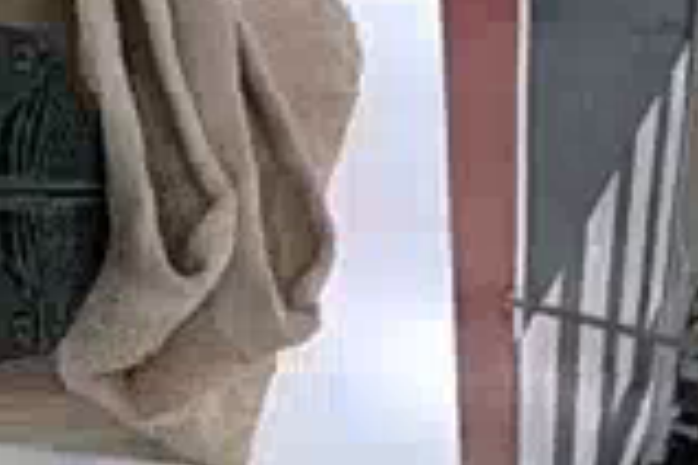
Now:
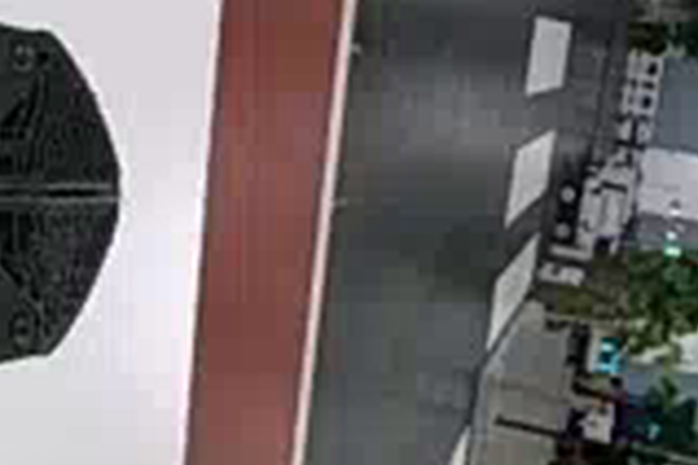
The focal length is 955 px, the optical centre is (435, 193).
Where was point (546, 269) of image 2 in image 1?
out of view
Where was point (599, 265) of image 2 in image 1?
out of view
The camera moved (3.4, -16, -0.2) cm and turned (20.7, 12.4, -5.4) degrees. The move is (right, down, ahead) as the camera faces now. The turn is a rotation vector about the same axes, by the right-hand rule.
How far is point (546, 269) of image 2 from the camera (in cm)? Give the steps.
In image 1: out of view, so can't triangulate
Estimated depth ≈ 913.8 cm
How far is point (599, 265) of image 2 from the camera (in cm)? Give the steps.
In image 1: out of view, so can't triangulate
Estimated depth ≈ 935.5 cm
